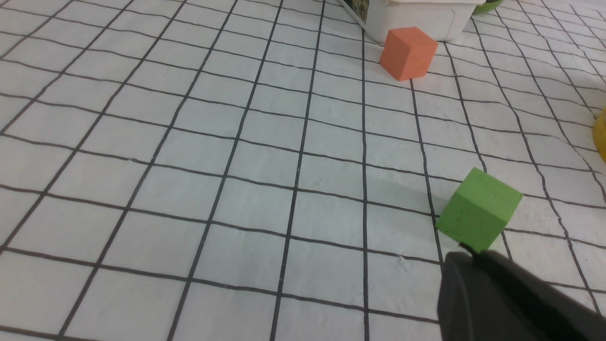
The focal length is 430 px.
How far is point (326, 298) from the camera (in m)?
0.235
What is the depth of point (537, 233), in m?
0.297
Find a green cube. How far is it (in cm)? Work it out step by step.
Location: (485, 200)
Endpoints: (460, 242), (497, 180)
Apparent span = √((497 - 460)² + (242 - 180)²) = 72 px
Physical span ≈ 4.6 cm
Distance = focal length · physical span / apparent span = 430 · 4.6 / 72 = 27.5 cm
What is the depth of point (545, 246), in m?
0.289
